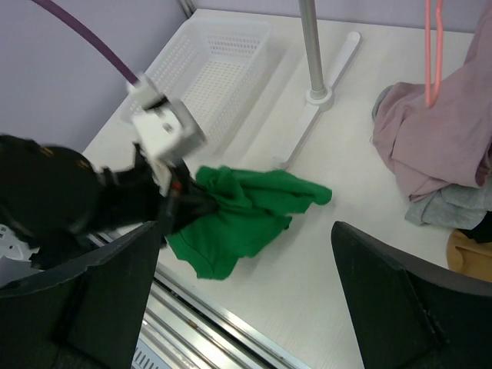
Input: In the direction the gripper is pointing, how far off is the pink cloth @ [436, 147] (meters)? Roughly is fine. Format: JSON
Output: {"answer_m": 0.25}
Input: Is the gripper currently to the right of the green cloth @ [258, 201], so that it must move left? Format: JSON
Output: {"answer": false}
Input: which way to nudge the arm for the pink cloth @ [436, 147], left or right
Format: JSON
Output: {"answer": "right"}
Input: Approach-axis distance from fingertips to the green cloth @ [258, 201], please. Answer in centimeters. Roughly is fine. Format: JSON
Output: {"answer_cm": 17}
